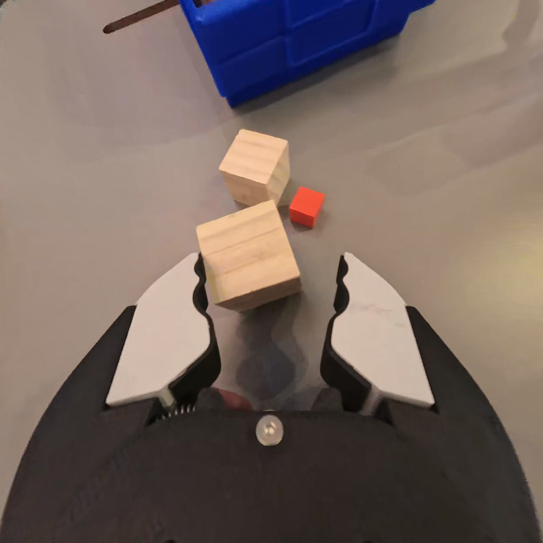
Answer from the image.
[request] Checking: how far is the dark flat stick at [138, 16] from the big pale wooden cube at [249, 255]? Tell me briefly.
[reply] Roughly 389 mm in a straight line.
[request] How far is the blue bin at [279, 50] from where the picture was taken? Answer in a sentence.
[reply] It's 182 mm away.
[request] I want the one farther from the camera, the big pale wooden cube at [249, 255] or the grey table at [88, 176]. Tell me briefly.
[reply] The grey table, I'd say.
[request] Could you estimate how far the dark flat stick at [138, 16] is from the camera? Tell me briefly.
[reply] 291 mm or so.
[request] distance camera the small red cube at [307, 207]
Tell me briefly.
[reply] Looks like 167 mm.
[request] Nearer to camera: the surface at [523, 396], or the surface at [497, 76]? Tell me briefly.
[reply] The surface at [523, 396], it seems.
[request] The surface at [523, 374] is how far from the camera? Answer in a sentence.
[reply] That's 140 mm.
